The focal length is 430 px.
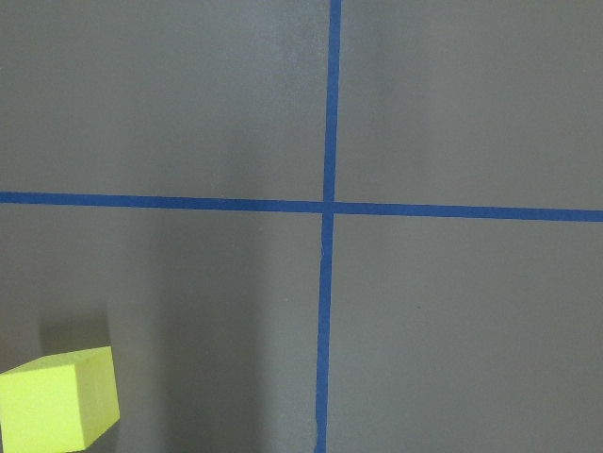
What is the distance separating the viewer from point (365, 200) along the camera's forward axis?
1.253 feet

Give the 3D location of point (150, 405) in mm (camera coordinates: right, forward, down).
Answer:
(-131, 377, 157)

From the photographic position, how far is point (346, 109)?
0.384 m

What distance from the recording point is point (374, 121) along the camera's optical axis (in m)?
0.384

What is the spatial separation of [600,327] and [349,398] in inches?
8.98

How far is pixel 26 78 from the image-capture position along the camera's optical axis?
0.387 metres

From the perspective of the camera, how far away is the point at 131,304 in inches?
14.95

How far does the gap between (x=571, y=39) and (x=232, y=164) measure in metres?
0.322

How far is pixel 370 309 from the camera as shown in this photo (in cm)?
37.9

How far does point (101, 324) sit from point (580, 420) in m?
0.426

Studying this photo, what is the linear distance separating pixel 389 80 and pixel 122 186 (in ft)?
0.834

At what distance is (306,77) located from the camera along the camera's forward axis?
0.385 meters

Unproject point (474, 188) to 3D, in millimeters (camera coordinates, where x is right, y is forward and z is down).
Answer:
(152, 382, -32)

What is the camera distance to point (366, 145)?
0.383 m

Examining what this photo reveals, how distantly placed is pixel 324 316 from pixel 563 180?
0.242 meters

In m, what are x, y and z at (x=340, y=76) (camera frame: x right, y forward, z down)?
(0.034, 0.385, -0.131)

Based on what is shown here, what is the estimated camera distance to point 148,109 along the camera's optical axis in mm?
385

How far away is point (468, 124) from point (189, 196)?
25.4 centimetres
